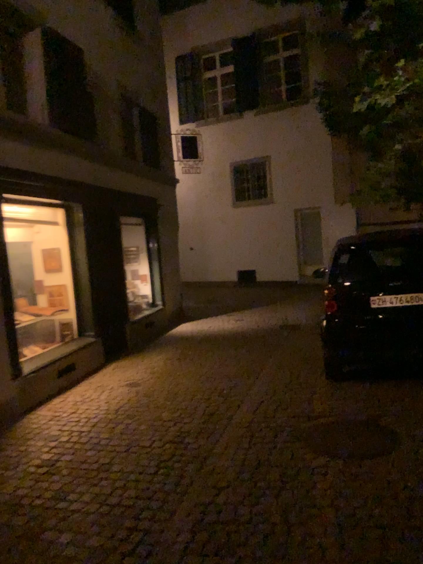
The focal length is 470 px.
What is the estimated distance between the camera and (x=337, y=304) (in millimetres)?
4902

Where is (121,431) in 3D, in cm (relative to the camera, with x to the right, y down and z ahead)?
(-77, 134, 407)

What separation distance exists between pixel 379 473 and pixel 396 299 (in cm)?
209

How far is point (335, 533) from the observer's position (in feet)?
8.18

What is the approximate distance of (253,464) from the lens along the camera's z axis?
11.0ft

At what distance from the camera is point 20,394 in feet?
15.4

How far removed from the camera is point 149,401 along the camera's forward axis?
15.7 feet

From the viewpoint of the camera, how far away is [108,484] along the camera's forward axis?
10.5ft

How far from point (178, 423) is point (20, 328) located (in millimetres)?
1953

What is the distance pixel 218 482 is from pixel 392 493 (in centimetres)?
109

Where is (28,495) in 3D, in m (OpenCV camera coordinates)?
(-1.20, 1.45, 3.12)

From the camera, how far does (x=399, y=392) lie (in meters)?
4.34

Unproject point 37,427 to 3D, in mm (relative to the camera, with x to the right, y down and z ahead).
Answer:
(-1558, 1365, 4254)

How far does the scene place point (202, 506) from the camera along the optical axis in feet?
9.47

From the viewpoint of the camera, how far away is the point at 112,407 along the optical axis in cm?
464
